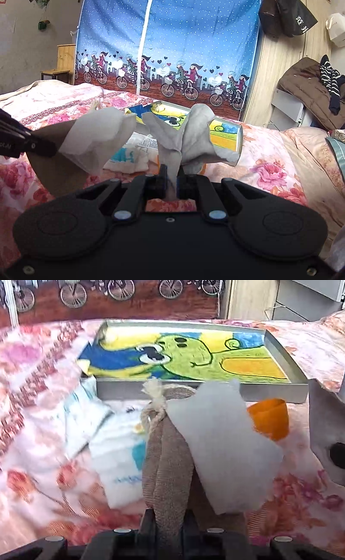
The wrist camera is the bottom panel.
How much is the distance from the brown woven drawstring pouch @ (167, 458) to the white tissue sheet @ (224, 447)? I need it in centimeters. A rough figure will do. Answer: 3
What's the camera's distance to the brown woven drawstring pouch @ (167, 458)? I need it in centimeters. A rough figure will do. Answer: 14
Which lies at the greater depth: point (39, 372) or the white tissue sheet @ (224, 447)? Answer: point (39, 372)
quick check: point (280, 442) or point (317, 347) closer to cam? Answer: point (280, 442)
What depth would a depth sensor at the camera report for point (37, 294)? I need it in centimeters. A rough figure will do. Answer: 97
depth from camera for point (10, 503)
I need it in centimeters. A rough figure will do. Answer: 27
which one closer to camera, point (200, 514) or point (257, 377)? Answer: point (200, 514)
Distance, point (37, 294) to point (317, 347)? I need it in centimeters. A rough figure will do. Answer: 91
